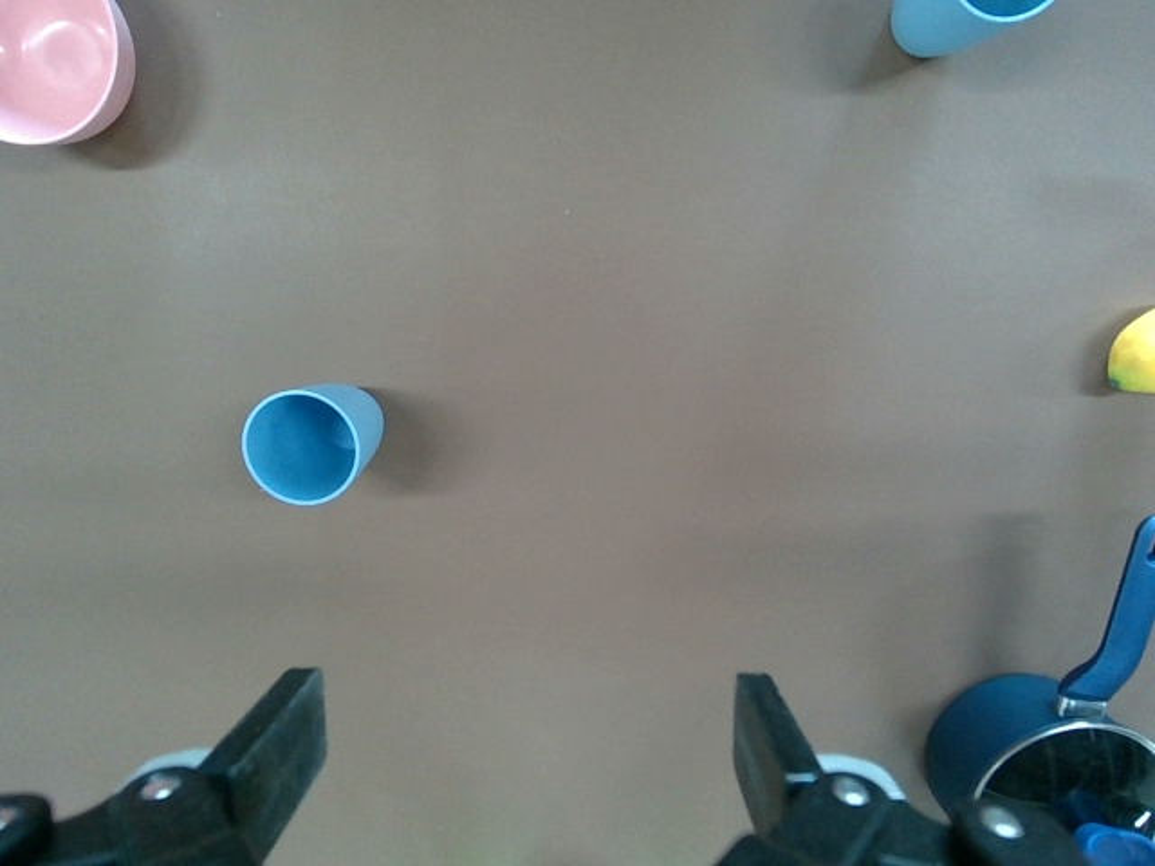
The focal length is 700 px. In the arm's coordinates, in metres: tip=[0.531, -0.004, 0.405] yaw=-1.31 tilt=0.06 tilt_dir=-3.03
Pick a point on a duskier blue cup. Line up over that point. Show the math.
Duskier blue cup: at (313, 448)
Spot straight below the gripper: (567, 423)
Error right in the image ≈ -0.195 m
Error up in the image ≈ -0.012 m
Image right, in the arm's axes = (cos(yaw), sin(yaw)) = (cos(-1.31), sin(-1.31)) = (0.258, -0.966)
Image up, in the arm's axes = (-sin(yaw), cos(yaw)) = (0.966, 0.258)
Move = error right · image right + error up · image up = -0.195 · (0.258, -0.966) + (-0.012) · (0.966, 0.258) = (-0.062, 0.185) m
New position = tip + move = (0.531, -0.004) + (-0.062, 0.185) = (0.469, 0.181) m
Distance to move = √((-0.062)² + 0.185²) = 0.195 m
Lined up before the move (within 0.02 m)? 0.195 ≥ 0.02, so no
